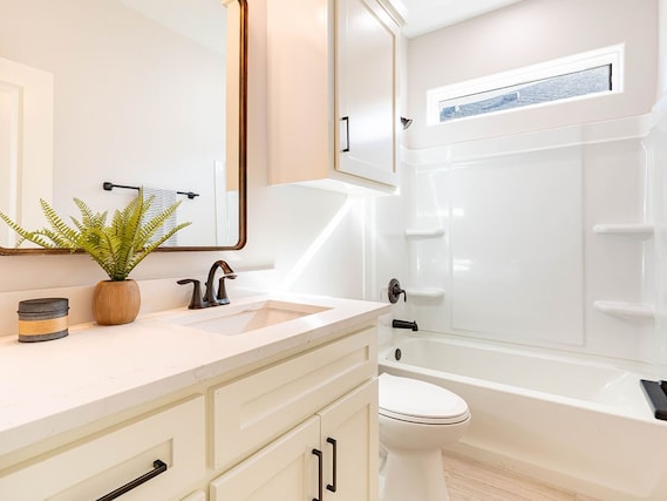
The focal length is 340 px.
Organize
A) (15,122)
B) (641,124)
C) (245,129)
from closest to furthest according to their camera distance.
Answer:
(15,122) < (245,129) < (641,124)

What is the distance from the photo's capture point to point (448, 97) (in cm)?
266

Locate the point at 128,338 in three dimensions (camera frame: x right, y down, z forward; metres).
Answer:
(-0.47, 0.20, 0.80)

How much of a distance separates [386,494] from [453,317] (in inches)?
54.9

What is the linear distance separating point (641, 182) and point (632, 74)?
2.14 ft

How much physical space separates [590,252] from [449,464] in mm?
1542

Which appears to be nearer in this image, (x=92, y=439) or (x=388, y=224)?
(x=92, y=439)

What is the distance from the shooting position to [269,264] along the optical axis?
4.97 ft

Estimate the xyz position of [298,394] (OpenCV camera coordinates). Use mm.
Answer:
(-84, 347, 822)

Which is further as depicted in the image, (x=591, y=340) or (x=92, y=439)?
(x=591, y=340)

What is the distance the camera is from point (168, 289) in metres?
1.15

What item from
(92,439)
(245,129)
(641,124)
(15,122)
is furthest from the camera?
(641,124)

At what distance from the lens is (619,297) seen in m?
2.03

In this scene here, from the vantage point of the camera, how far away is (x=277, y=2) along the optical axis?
1447 mm

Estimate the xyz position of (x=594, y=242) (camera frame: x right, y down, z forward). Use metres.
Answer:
(1.65, -0.05, 2.10)

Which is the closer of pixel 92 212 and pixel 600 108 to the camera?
pixel 92 212

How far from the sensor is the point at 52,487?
449mm

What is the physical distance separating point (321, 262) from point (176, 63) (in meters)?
1.06

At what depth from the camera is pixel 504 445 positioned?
1.74 metres

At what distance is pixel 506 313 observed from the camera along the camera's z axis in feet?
7.79

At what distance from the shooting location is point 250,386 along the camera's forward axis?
2.30 feet

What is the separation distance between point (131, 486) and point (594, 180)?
104 inches

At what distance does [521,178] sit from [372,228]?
1098mm
